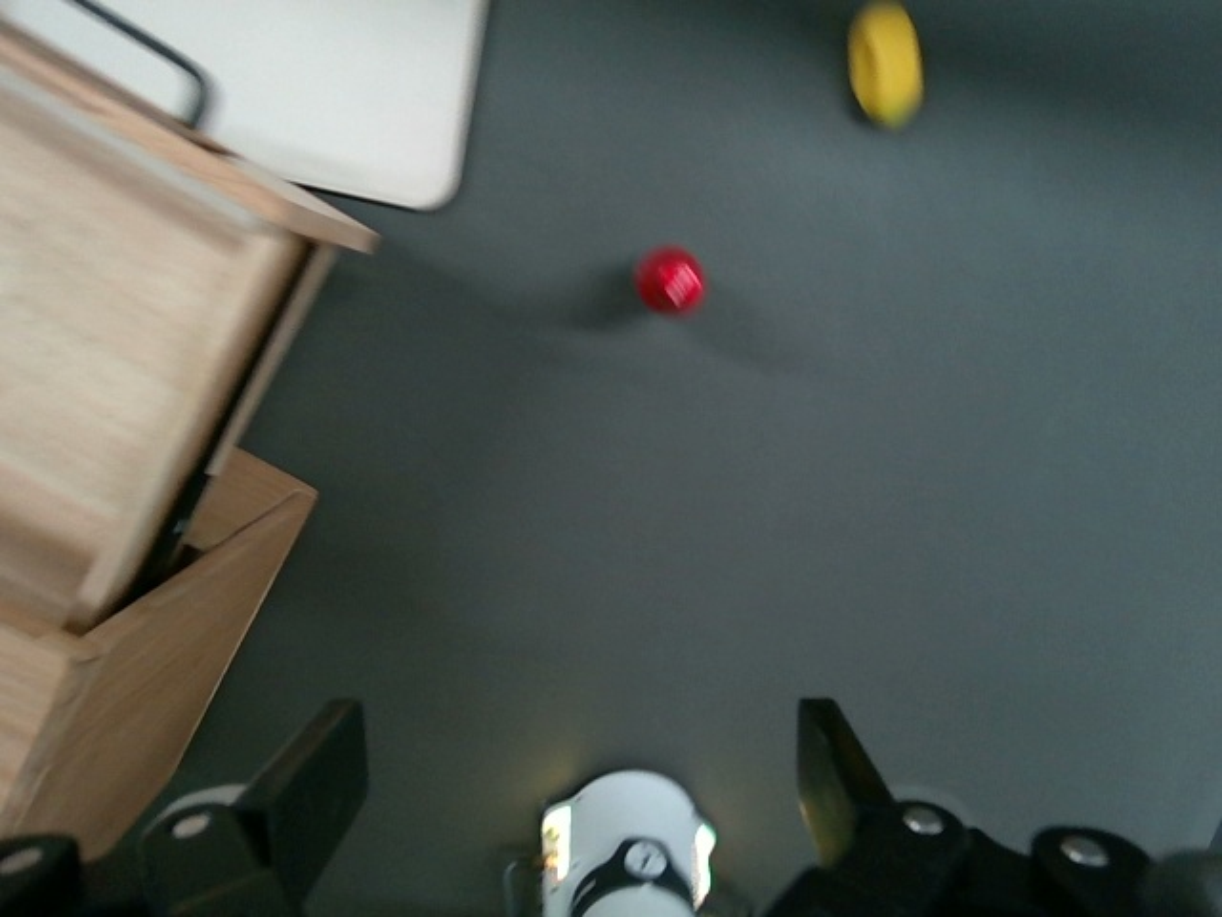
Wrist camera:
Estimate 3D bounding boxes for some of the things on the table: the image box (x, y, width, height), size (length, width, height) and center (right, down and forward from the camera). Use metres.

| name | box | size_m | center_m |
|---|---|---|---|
| red ball | [634, 246, 71, 69] | [0.044, 0.044, 0.159] | [0.040, -0.141, 0.584] |

